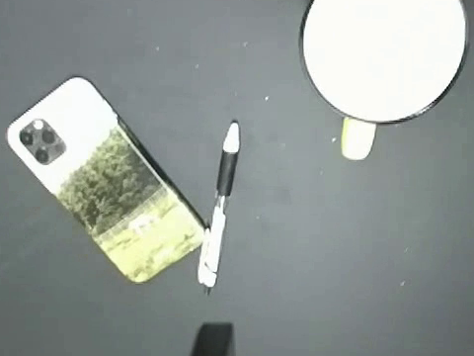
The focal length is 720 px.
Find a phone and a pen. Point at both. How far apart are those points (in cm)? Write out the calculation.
Phone: at (106, 178), depth ≈ 52.9 cm
Pen: at (225, 173), depth ≈ 53.1 cm
Gap in the image plane ≈ 8.7 cm
Depth gap = 53.1 - 52.9 = 0.2 cm
Straight-line distance = sqrt(gap in the image plane^2 + depth gap^2) = sqrt(8.7^2 + 0.2^2) = 8.7 cm
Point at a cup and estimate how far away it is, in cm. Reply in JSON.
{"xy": [385, 41], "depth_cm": 41.2}
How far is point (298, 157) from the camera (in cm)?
53.1
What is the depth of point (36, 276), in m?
0.574
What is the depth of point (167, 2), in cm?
48.7
